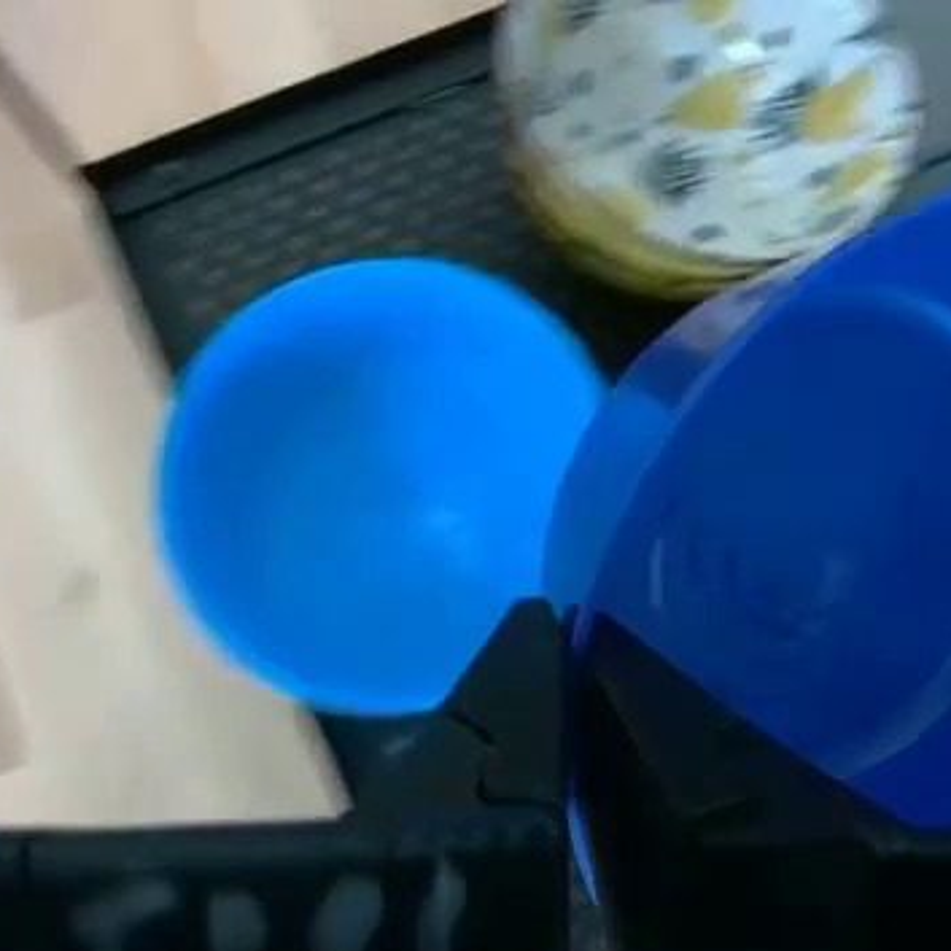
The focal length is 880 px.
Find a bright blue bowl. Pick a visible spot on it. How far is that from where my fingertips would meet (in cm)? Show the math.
Where the fingertips would meet: at (576, 645), depth ≈ 11.0 cm
Bright blue bowl: at (367, 486), depth ≈ 27.4 cm
Ahead = object depth - fingertip depth = 27.4 - 11.0 = 16.4 cm
Right of the fingertips ≈ -5.0 cm
Down from the fingertips ≈ -2.1 cm
Total distance = √(ahead² + right² + down²) = √(16.4² + (-5.0)² + (-2.1)²) = 17.3 cm
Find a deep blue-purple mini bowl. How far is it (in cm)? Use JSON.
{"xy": [946, 513], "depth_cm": 14.4}
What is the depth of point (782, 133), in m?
0.281
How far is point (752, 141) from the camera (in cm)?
28.6
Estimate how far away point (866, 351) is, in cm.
13.2
